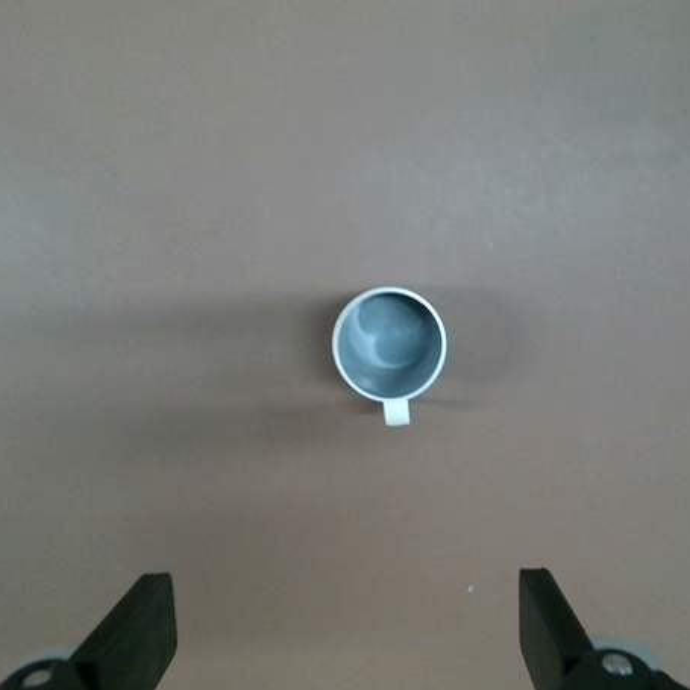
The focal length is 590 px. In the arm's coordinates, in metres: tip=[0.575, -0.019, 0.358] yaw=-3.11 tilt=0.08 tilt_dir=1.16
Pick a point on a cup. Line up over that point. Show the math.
Cup: pixel (388, 332)
Going straight down, the gripper lands at: (385, 356)
Error right in the picture ≈ 0.004 m
Error up in the picture ≈ 0.021 m
Picture right, in the arm's axes = (cos(yaw), sin(yaw)) = (cos(-3.11), sin(-3.11)) = (-1.000, -0.032)
Picture up, in the arm's axes = (-sin(yaw), cos(yaw)) = (0.032, -1.000)
Move = error right × picture right + error up × picture up = 0.004 × (-1.000, -0.032) + 0.021 × (0.032, -1.000) = (-0.003, -0.021) m
Goal = tip + move = (0.575, -0.019) + (-0.003, -0.021) = (0.572, -0.040) m
Length of the move = √((-0.003)² + (-0.021)²) = 0.021 m
Lined up before moving (within 0.02 m)? 0.021 ≥ 0.02, so no
